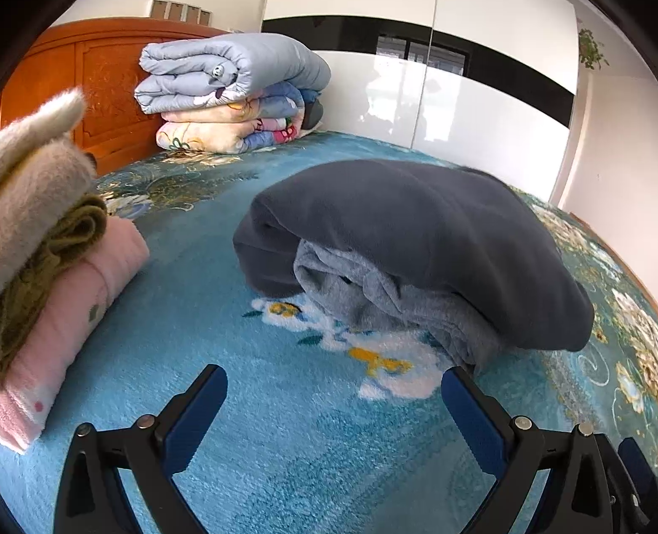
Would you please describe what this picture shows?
Two black grippers reach over a bed with a blue floral cover, where a dark grey and a lighter grey piece of fabric lie in a heap between stacks of folded bedding and fabrics, with a glossy white wardrobe behind.

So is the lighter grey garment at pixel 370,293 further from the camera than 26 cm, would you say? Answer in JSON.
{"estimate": false}

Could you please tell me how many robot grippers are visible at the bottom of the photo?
Two grippers

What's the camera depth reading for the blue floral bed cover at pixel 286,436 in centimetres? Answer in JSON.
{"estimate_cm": 12}

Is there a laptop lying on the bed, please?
No, there is no laptop on the bed.

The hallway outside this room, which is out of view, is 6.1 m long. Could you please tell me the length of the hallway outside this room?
The hallway is 6.1 m long.

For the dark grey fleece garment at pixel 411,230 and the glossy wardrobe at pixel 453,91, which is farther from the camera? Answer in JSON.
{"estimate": "glossy wardrobe"}

